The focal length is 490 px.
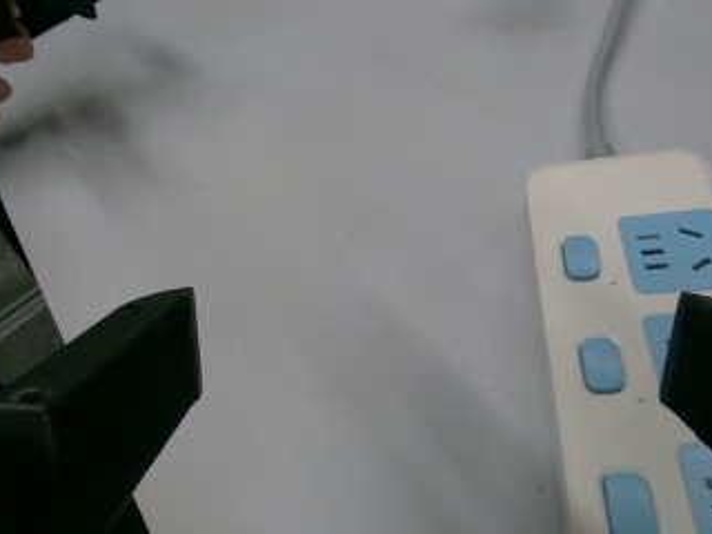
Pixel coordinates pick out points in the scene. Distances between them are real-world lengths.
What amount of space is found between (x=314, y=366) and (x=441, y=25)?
0.246 meters

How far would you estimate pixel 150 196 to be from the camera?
1.050 feet

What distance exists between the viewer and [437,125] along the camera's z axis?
0.276 m

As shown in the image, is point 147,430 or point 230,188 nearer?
point 147,430

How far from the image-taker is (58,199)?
349 millimetres

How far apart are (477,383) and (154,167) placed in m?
0.261

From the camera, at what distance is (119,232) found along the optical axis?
310 mm

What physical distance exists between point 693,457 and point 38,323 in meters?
1.378

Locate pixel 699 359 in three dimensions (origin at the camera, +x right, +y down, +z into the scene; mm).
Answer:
(58, 16, 78)

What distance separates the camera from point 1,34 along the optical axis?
0.327 m

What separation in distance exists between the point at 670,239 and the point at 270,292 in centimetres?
17.7

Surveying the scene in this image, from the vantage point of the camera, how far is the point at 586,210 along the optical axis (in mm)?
185

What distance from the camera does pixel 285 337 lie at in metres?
0.231

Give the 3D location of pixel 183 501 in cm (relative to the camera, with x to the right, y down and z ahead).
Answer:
(-7.1, 9.7, 20.3)

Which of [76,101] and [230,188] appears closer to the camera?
[230,188]

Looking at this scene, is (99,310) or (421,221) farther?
(99,310)

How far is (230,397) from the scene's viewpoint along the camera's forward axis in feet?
0.731

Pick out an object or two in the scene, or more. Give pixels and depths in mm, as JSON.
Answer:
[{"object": "power strip", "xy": [648, 334], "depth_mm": 153}]
